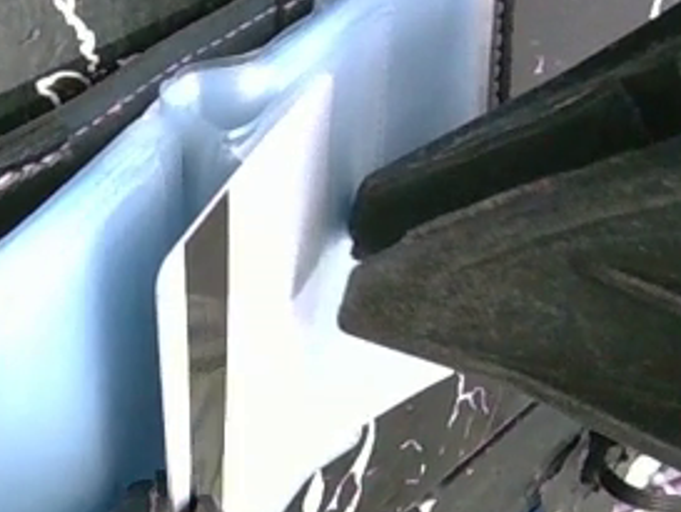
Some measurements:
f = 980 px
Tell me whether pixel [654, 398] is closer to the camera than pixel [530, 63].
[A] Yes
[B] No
[A] Yes
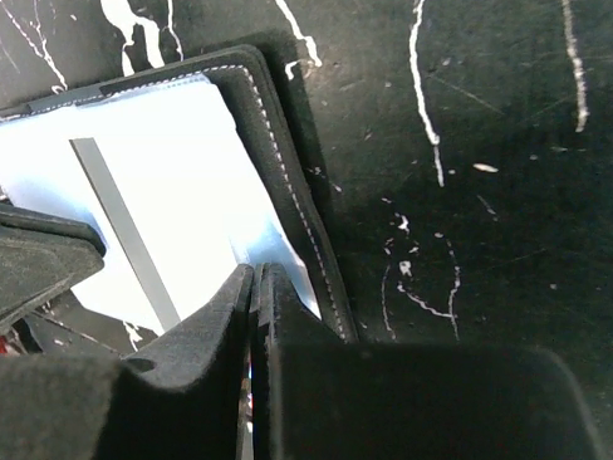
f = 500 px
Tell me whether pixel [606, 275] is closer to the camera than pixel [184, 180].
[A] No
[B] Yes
[B] Yes
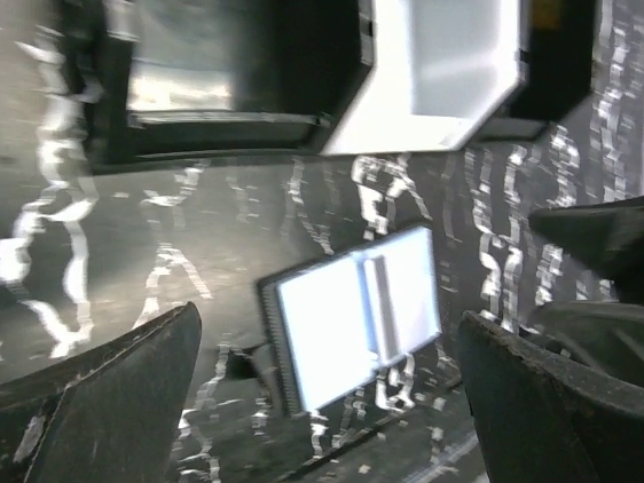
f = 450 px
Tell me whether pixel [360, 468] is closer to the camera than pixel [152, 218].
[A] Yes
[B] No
[B] No
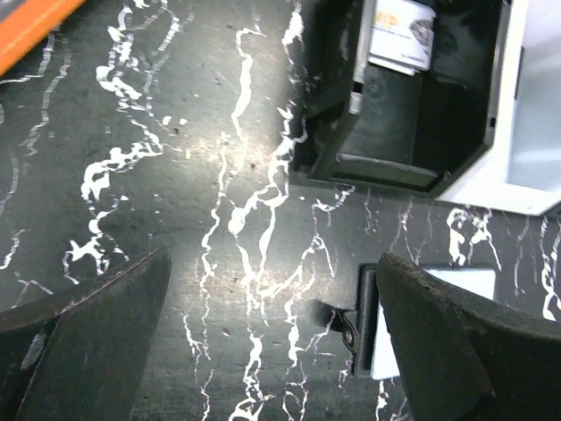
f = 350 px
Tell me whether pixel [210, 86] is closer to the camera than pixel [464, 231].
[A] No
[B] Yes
[B] Yes
